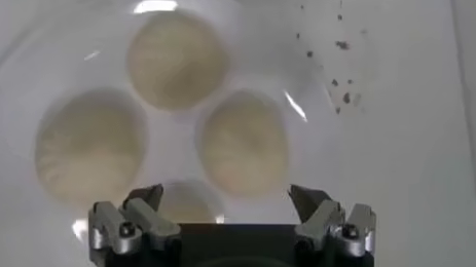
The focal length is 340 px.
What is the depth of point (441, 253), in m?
0.367
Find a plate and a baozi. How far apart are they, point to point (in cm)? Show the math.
Plate: pixel (2, 128), depth ~ 26.8 cm
Baozi: pixel (178, 61), depth ~ 30.9 cm
Difference in the image plane ~ 14.8 cm
Depth difference = 30.9 - 26.8 = 4.1 cm
Straight-line distance = sqrt(difference in the image plane**2 + depth difference**2) = sqrt(14.8**2 + 4.1**2) = 15.4 cm
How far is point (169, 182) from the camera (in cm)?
30.0
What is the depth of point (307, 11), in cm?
35.0
